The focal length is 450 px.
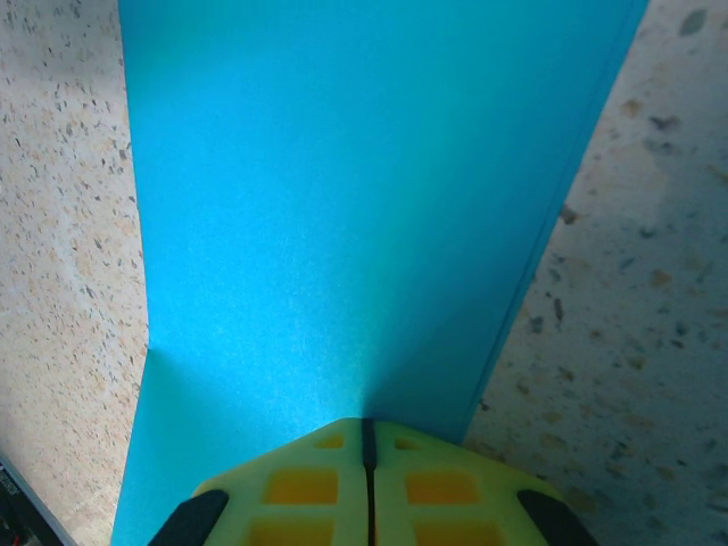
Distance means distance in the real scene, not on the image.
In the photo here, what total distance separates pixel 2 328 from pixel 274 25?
275 millimetres

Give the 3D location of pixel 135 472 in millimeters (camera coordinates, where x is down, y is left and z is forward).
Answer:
(81, 95, 183)

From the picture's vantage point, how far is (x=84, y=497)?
26.9cm

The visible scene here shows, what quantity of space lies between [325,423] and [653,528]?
0.06 m

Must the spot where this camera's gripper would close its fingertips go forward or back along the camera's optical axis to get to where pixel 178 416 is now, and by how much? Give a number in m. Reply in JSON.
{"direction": "forward", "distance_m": 0.051}

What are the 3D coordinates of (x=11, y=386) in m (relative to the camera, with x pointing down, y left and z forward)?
(0.072, 0.234, 0.291)

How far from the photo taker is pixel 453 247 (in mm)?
68

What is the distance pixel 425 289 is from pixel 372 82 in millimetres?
33

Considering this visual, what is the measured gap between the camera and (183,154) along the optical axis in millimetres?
100

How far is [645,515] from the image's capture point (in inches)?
2.51

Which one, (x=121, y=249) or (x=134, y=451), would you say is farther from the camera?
(x=134, y=451)

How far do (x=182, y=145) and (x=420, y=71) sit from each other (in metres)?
0.06

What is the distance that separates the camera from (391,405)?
3.38 inches

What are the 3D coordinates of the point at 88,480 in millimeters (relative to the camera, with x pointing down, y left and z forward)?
(115, 157, 250)

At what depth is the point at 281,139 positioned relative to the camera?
0.267 ft

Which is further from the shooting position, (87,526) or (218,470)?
(87,526)

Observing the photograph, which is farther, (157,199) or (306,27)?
(157,199)

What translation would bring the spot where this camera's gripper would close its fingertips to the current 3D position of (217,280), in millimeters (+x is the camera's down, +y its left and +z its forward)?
(-34, 37, 15)

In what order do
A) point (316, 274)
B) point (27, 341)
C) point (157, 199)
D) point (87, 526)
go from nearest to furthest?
point (316, 274), point (157, 199), point (27, 341), point (87, 526)

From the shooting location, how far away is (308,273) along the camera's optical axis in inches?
3.45

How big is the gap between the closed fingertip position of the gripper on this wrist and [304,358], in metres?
0.02

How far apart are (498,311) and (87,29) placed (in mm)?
117

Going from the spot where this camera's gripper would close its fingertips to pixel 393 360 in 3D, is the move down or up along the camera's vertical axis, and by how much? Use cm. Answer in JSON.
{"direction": "up", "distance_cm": 1.9}

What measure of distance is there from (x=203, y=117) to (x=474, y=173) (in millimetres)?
61

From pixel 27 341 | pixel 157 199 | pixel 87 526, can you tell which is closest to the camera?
pixel 157 199

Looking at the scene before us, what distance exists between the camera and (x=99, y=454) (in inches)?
8.63

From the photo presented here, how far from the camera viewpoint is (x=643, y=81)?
48mm
